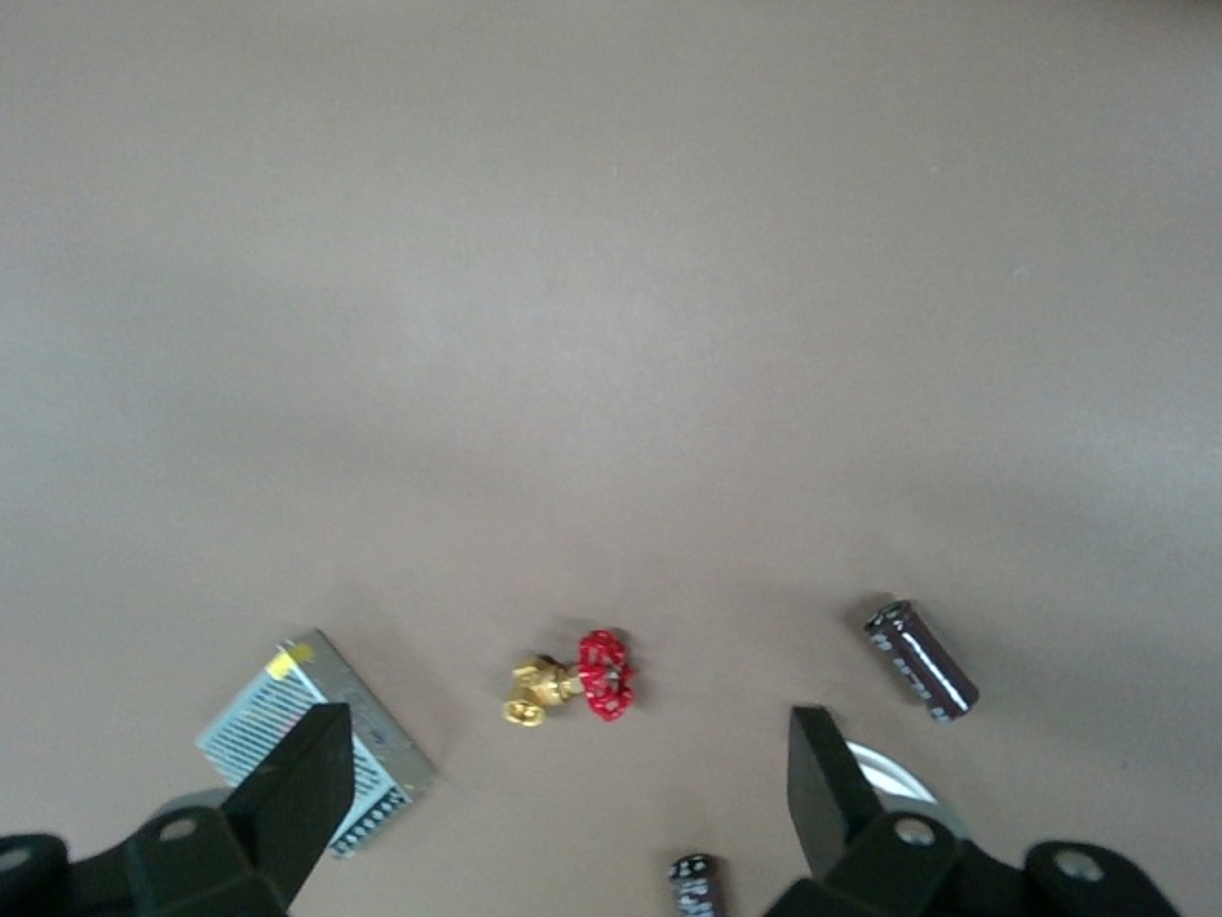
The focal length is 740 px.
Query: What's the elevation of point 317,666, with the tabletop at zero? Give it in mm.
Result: 22
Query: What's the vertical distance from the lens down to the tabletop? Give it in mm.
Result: 432
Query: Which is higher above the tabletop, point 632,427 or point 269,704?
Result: point 269,704
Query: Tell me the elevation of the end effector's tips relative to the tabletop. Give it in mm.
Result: 280
